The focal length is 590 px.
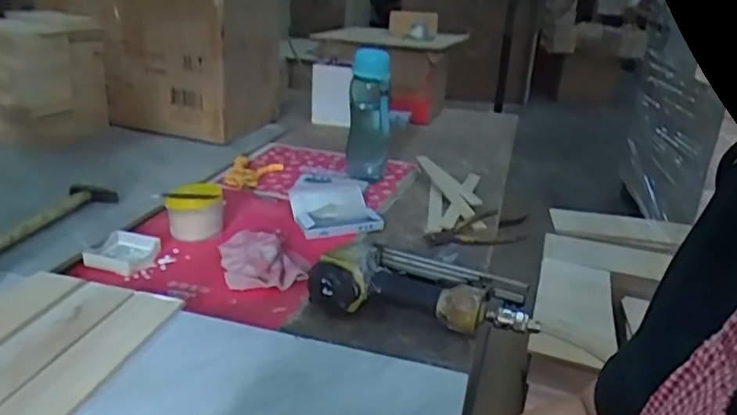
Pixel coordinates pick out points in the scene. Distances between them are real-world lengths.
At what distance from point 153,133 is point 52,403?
0.86 meters

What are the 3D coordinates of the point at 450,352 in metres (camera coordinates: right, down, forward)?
(0.087, 0.155, 0.628)

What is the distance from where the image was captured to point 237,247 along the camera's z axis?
2.559ft

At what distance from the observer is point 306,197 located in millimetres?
967

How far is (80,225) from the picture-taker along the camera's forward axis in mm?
844

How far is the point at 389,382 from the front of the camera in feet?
1.84

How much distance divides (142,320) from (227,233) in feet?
0.86

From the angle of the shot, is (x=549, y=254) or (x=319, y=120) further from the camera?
(x=319, y=120)

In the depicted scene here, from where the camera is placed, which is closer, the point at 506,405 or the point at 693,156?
the point at 506,405

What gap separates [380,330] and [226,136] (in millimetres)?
797

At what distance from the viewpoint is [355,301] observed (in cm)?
67.1

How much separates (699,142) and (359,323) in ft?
5.83

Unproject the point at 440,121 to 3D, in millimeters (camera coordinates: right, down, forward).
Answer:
(201, -241, 1653)

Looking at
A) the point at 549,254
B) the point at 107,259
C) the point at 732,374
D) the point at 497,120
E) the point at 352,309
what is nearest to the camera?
the point at 732,374

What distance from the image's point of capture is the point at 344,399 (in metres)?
0.53

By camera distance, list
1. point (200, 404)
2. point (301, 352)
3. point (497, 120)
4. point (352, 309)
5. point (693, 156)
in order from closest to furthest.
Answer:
point (200, 404) → point (301, 352) → point (352, 309) → point (497, 120) → point (693, 156)

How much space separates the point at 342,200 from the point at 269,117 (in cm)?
69.7

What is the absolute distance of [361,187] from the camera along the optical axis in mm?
1058

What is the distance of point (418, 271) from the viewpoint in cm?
74.3

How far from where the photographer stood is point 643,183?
2636 mm

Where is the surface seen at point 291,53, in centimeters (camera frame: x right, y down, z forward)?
(-30.6, -61.0, 233.2)

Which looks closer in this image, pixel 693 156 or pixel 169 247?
pixel 169 247

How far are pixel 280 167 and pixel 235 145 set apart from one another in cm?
12.2
